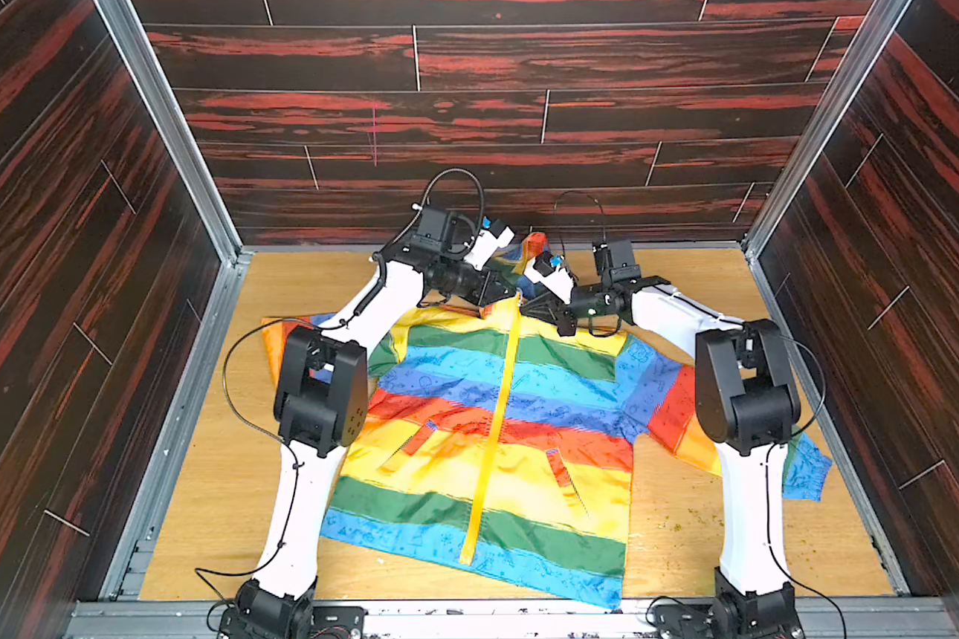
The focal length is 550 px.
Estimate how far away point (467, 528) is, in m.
0.834
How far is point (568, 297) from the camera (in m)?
0.915
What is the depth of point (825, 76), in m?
0.950
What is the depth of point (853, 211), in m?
0.936
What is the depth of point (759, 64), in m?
0.924
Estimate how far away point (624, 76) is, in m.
0.926
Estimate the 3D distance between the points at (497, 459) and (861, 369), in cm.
63.7
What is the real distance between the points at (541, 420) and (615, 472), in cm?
14.8
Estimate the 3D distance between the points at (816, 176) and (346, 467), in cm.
103.2
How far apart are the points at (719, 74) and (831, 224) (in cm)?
34.8
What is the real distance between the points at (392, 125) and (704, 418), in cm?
71.7
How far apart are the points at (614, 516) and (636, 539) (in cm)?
4.5
